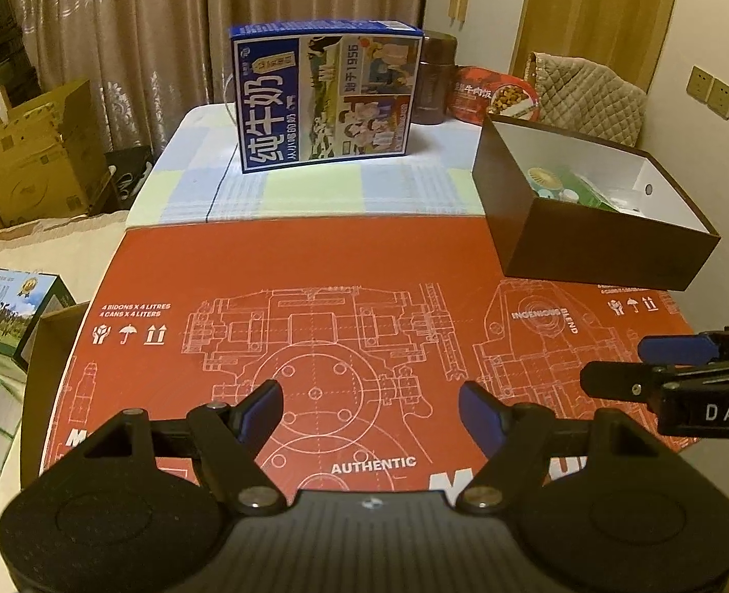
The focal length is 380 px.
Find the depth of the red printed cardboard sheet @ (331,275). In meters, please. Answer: 0.430m
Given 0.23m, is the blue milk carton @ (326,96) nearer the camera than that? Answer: no
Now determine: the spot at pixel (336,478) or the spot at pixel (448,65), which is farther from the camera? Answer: the spot at pixel (448,65)
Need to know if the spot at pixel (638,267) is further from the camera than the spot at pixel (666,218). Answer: no
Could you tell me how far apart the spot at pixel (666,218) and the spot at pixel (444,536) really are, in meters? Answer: 0.688m
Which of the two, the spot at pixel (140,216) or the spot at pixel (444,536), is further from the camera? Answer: the spot at pixel (140,216)
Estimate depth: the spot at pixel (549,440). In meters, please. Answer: 0.080m
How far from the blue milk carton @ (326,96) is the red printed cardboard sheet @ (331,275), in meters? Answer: 0.278m
